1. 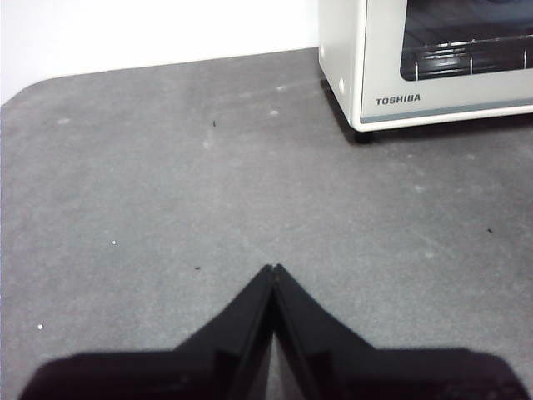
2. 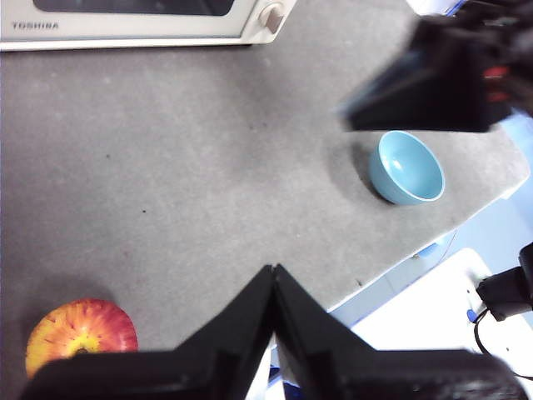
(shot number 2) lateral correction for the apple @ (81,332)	left
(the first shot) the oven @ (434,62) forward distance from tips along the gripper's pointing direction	249 millimeters
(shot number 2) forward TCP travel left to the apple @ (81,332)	107 millimeters
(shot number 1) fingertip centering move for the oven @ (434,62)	140 millimeters to the right and 68 millimeters up
